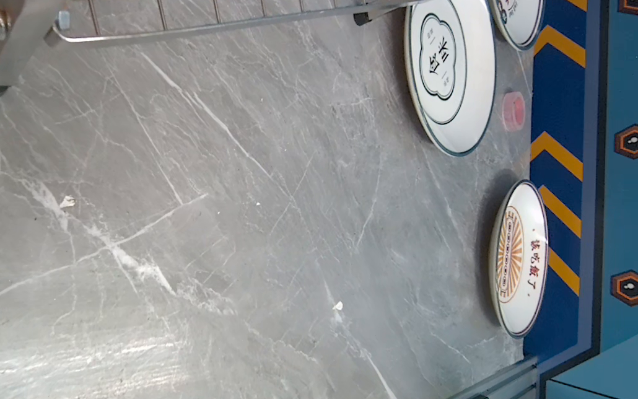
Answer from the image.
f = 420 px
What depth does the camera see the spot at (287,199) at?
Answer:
About 0.323 meters
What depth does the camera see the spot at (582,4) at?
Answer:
About 0.777 meters
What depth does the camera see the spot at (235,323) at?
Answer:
About 0.284 meters
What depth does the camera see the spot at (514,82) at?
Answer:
About 0.685 meters
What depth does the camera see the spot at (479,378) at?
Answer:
About 0.617 meters
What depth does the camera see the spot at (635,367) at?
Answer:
About 0.726 meters
